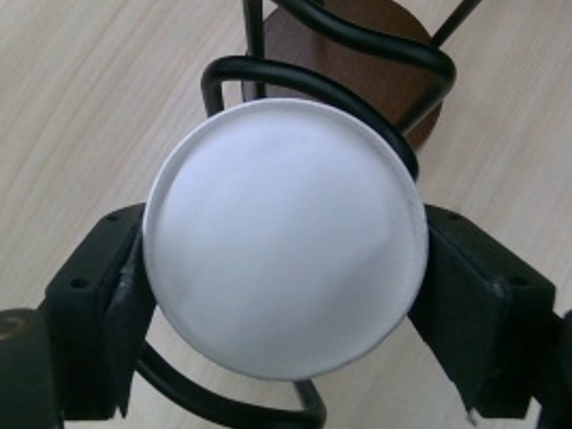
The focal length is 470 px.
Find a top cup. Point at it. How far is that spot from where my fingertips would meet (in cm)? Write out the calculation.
Where the fingertips would meet: pixel (274, 238), depth ≈ 11.4 cm
Top cup: pixel (284, 237), depth ≈ 8.5 cm
Ahead = object depth − fingertip depth = 8.5 − 11.4 = -2.9 cm
Right of the fingertips ≈ -0.1 cm
Down from the fingertips ≈ -0.2 cm
Distance = √(ahead² + right² + down²) = √((-2.9)² + (-0.1)² + (-0.2)²) = 2.9 cm
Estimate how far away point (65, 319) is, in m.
0.069
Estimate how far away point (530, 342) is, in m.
0.069
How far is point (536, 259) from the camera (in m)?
0.241
